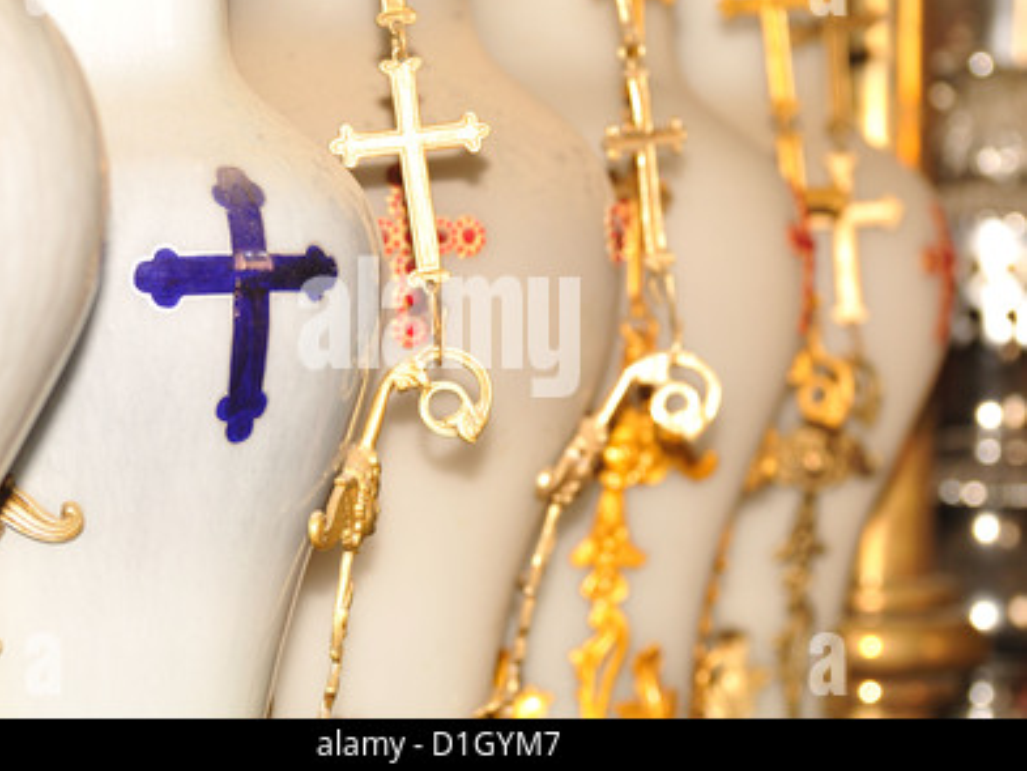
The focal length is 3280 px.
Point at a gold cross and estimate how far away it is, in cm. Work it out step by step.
Pixel: (847, 231)
Opposite edges: (845, 152), (850, 325)
Size in the image = sqrt((850 - 845)^2 + (325 - 152)^2) = 173 px
Actual size: about 10.8 cm
Distance from the camera = focal length * actual size / size in the image = 3280 * 10.8 / 173 = 204.8 cm
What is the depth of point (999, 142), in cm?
270.5
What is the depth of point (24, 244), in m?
1.241
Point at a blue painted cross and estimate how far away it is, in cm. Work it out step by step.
Pixel: (244, 288)
Opposite edges: (233, 168), (244, 440)
Size in the image = sqrt((244 - 233)^2 + (440 - 168)^2) = 272 px
Actual size: about 11.1 cm
Distance from the camera = focal length * actual size / size in the image = 3280 * 11.1 / 272 = 133.9 cm
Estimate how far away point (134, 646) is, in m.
1.385
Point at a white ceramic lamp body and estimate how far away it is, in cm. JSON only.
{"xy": [881, 333], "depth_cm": 207.9}
